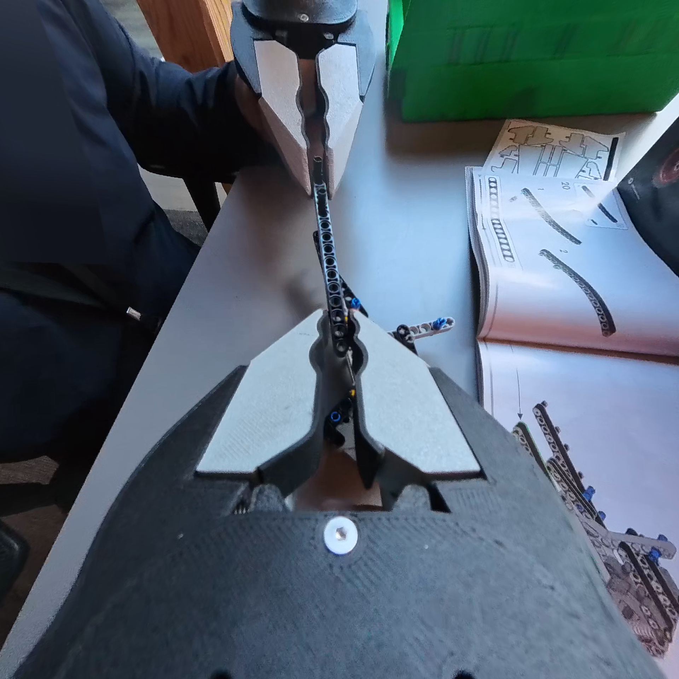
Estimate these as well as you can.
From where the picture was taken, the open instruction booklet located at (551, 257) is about 20.7 cm away.
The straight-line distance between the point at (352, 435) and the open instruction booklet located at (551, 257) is 19.2 cm.
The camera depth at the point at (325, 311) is 13.5 cm.
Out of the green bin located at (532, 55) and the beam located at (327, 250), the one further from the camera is the green bin.
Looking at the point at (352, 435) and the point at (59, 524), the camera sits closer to the point at (352, 435).
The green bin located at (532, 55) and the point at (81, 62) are 38.8 cm apart.
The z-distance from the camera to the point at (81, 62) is 23.2 cm.
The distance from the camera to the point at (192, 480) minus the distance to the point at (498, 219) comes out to -17.9 cm.
